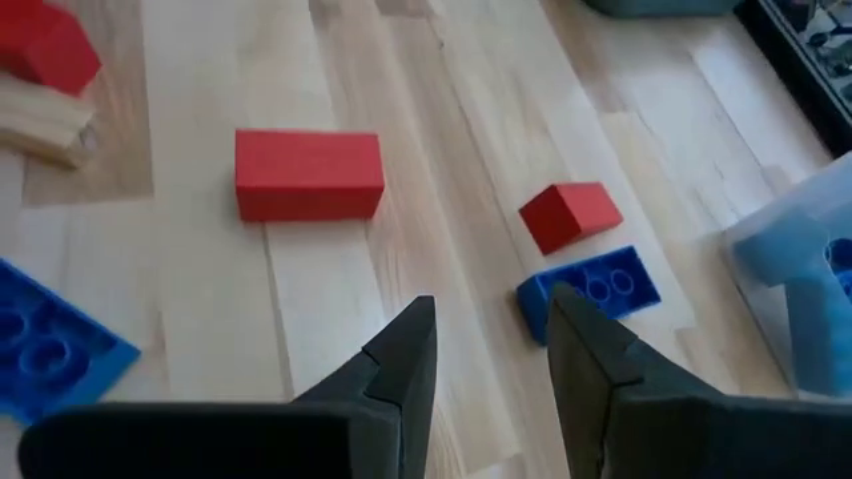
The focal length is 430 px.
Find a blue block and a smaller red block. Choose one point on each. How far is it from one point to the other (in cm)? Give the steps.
Blue block: at (594, 288), depth ~ 21.1 cm
Smaller red block: at (570, 217), depth ~ 21.9 cm
Gap in the image plane ~ 3.6 cm
Depth gap = 21.9 - 21.1 = 0.8 cm
Straight-line distance = sqrt(gap in the image plane**2 + depth gap**2) = sqrt(3.6**2 + 0.8**2) = 3.7 cm
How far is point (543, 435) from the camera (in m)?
0.192
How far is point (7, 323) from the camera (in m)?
0.138
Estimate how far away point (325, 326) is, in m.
0.184
